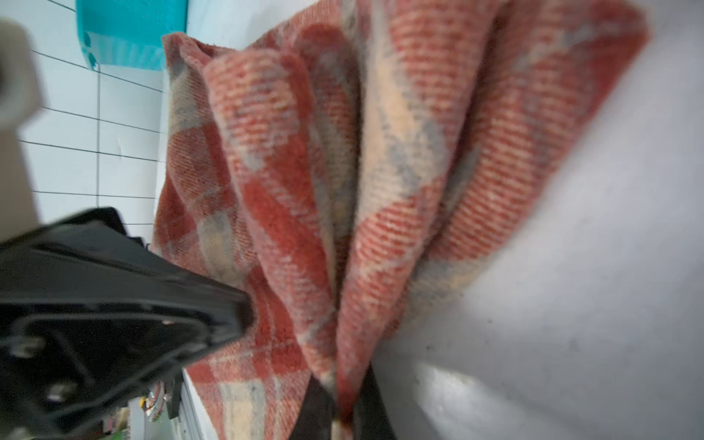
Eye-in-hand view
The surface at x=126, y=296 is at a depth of 9.1 centimeters.
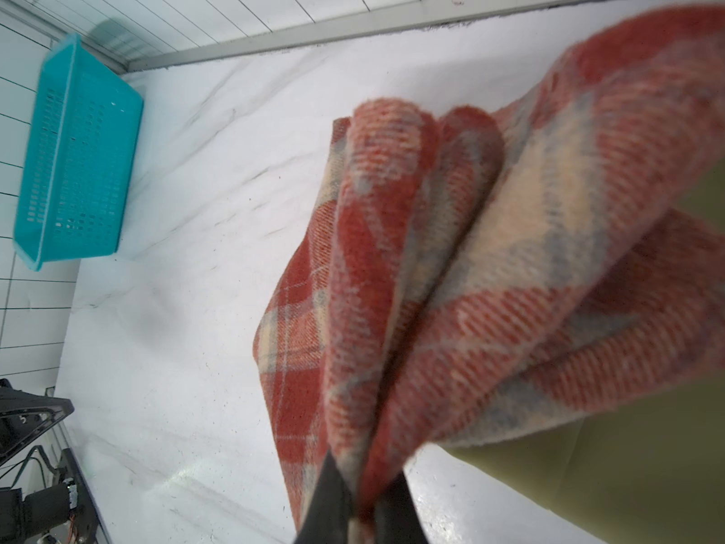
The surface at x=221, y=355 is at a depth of 35.7 centimeters.
